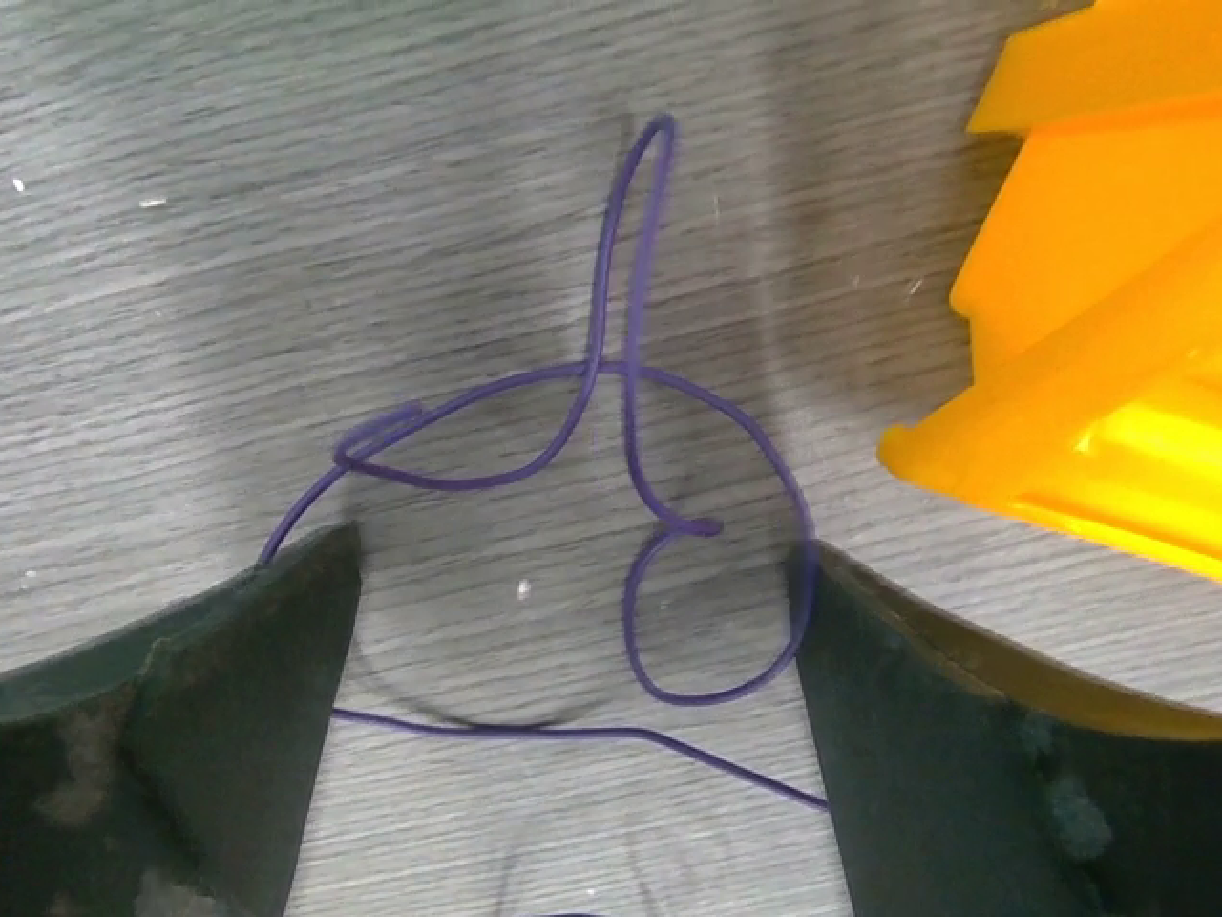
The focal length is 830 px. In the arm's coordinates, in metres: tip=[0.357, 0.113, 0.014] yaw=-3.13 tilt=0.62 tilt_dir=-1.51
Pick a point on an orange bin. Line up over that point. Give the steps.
Orange bin: pixel (1169, 421)
Going straight down, the gripper lands at: (570, 549)
Gap right in the image ≈ 0.074 m
Gap up in the image ≈ 0.035 m
Image right, in the arm's axes = (cos(yaw), sin(yaw)) = (cos(-3.13), sin(-3.13)) = (-1.000, -0.012)
Image up, in the arm's axes = (-sin(yaw), cos(yaw)) = (0.012, -1.000)
Move = gap right × image right + gap up × image up = 0.074 × (-1.000, -0.012) + 0.035 × (0.012, -1.000) = (-0.074, -0.036) m
Goal = tip + move = (0.357, 0.113) + (-0.074, -0.036) = (0.283, 0.077) m
Length of the move = √((-0.074)² + (-0.036)²) = 0.082 m
Already lined up (within 0.02 m)? 0.082 ≥ 0.02, so no
